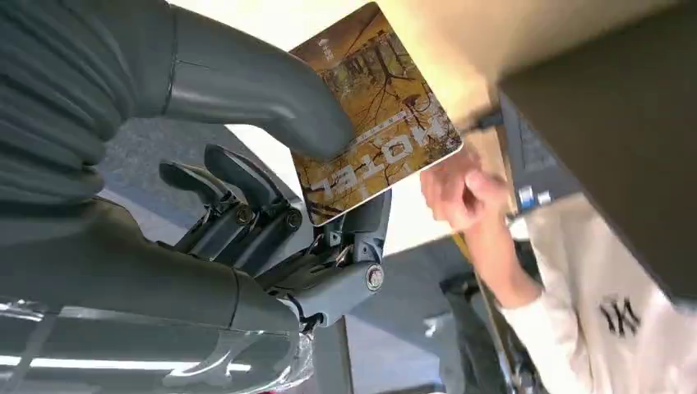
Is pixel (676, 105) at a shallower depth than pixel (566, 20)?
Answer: Yep
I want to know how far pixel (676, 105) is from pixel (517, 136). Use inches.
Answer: 7.5 inches
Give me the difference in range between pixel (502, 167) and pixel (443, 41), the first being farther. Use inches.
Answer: 6.3 inches
